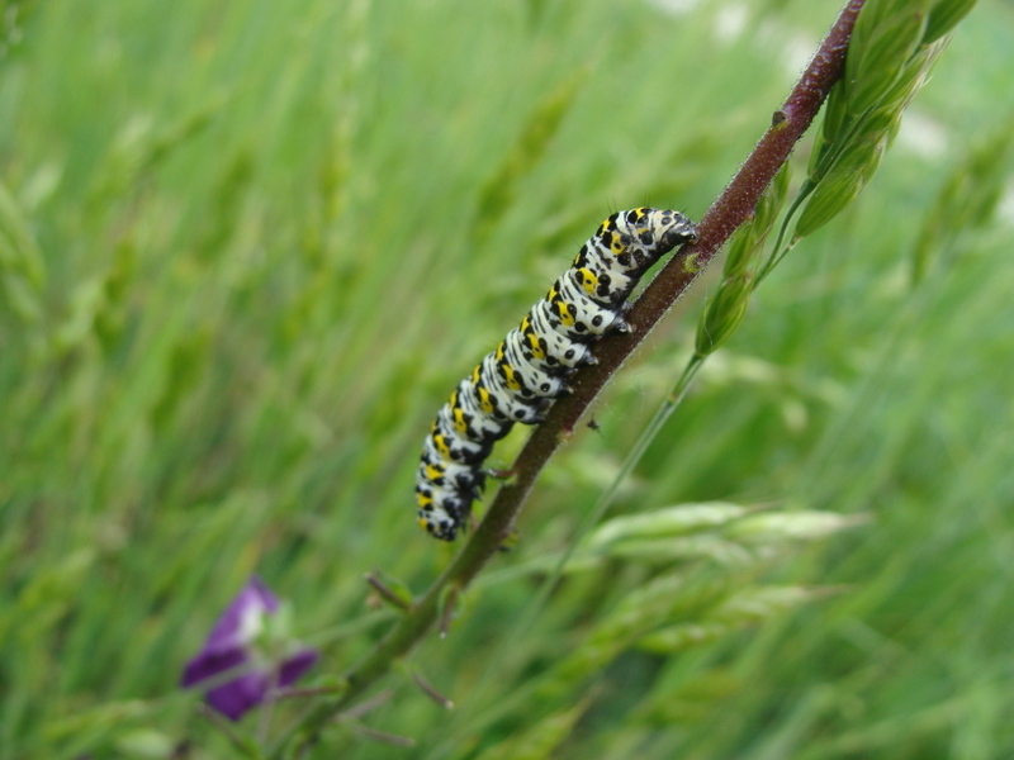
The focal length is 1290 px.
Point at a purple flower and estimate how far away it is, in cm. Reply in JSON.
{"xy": [247, 654], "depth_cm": 15.0}
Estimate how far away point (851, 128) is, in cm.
8.5
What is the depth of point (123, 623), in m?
0.167
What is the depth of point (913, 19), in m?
0.081
